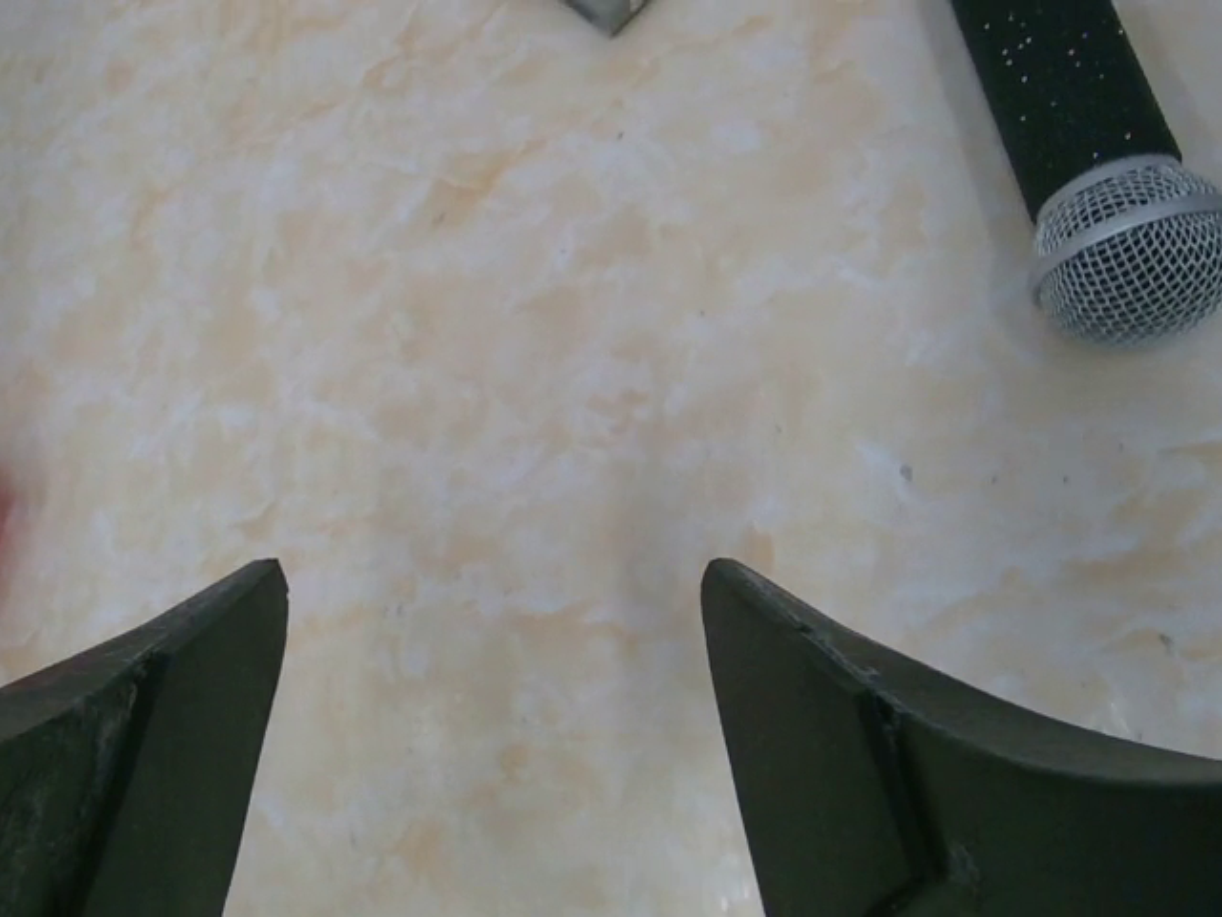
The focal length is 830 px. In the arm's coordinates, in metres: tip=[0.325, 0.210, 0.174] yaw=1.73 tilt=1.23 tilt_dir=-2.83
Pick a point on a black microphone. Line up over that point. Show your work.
Black microphone: pixel (1142, 230)
Where the gripper would land: (676, 657)
Offset right in the image ≈ 0.144 m
Offset up in the image ≈ 0.102 m
Image right, in the arm's axes = (cos(yaw), sin(yaw)) = (cos(1.73), sin(1.73)) = (-0.159, 0.987)
Image up, in the arm's axes = (-sin(yaw), cos(yaw)) = (-0.987, -0.159)
Move = offset right × image right + offset up × image up = 0.144 × (-0.159, 0.987) + 0.102 × (-0.987, -0.159) = (-0.124, 0.126) m
New position = tip + move = (0.325, 0.210) + (-0.124, 0.126) = (0.201, 0.336) m
Length of the move = √((-0.124)² + 0.126²) = 0.177 m
Lined up before moving (within 0.02 m)? 0.177 ≥ 0.02, so no
